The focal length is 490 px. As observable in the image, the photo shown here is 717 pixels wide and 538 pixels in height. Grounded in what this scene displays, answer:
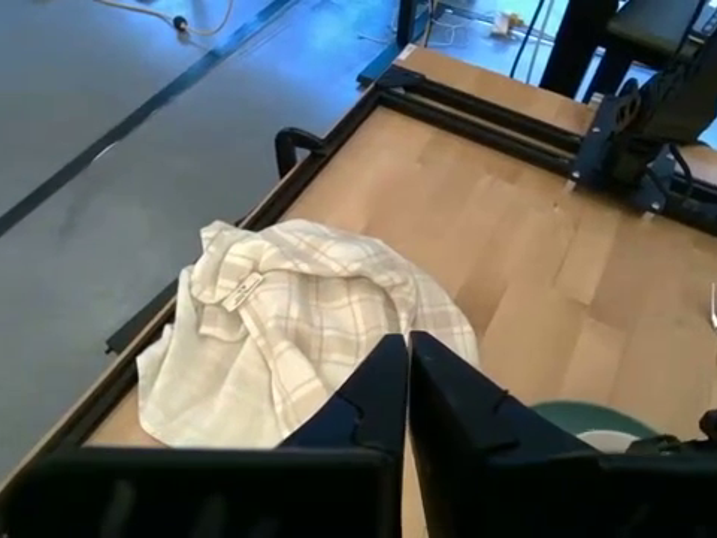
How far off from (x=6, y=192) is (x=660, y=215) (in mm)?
2011

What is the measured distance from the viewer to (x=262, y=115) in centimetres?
202.6

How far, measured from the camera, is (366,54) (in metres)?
2.299

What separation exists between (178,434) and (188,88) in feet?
6.536

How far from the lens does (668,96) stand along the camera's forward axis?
519 mm

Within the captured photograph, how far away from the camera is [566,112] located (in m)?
0.752

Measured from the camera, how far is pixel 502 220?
24.87 inches

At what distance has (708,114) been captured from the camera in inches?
20.42

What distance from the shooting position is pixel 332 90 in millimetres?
2133

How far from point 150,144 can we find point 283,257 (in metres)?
1.637

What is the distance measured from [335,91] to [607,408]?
193.0 cm

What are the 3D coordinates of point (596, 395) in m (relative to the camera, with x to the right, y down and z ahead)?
(0.249, 0.132, 0.499)

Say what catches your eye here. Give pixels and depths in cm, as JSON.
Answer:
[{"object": "crumpled cloth", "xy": [281, 329], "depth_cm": 47.1}]

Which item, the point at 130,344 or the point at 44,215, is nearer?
the point at 130,344

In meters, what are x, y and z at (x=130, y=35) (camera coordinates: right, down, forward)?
(-1.109, -1.137, 2.348)

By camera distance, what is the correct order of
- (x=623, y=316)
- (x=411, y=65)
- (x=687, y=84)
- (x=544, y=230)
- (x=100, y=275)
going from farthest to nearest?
(x=100, y=275) → (x=411, y=65) → (x=544, y=230) → (x=623, y=316) → (x=687, y=84)

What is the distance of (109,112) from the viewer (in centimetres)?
200.8

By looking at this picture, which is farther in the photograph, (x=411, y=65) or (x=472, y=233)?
(x=411, y=65)
